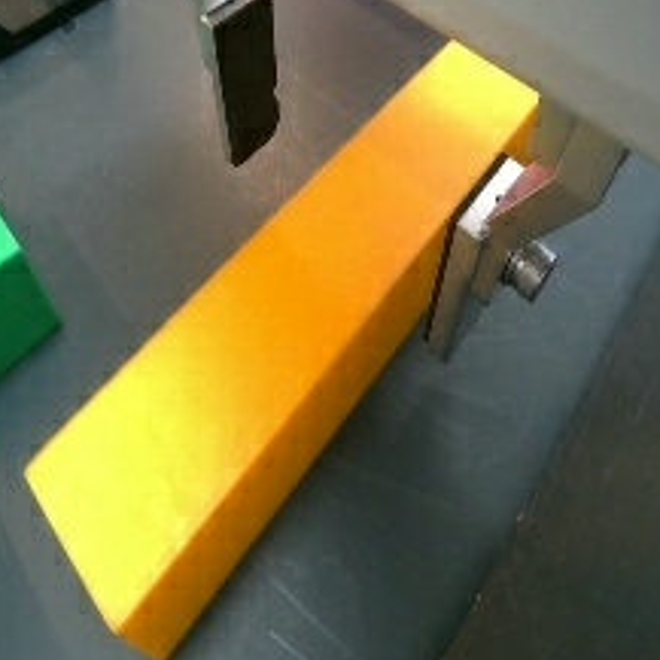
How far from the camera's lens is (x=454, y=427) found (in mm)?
151

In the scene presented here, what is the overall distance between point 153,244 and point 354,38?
132mm

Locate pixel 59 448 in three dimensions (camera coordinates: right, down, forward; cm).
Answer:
(-6.2, 2.0, 10.6)

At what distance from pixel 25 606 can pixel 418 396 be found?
12.2 centimetres

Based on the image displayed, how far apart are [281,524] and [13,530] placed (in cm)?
7.8

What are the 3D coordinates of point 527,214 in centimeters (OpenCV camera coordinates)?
(3.8, -1.7, 9.2)

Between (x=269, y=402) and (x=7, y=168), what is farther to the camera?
(x=7, y=168)

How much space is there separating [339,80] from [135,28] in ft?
0.361

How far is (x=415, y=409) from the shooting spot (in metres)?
0.153

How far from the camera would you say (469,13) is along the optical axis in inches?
2.40

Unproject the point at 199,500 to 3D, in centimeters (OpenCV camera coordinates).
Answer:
(-2.8, 2.8, 10.2)

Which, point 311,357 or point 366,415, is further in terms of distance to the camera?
point 366,415

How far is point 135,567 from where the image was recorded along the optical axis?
96 mm

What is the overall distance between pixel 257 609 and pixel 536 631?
0.226ft

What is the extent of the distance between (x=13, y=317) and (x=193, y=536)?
94 millimetres

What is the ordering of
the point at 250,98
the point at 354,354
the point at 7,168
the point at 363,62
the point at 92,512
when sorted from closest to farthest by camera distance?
the point at 92,512
the point at 354,354
the point at 250,98
the point at 7,168
the point at 363,62

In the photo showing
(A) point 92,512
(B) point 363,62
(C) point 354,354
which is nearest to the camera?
(A) point 92,512

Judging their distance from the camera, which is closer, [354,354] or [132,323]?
[354,354]

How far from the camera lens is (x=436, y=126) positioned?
0.508 feet

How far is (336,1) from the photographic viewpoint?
0.253 metres

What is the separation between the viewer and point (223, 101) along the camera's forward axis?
0.144 meters

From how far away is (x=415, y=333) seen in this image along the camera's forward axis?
0.542ft

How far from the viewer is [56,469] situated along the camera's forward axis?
104 millimetres
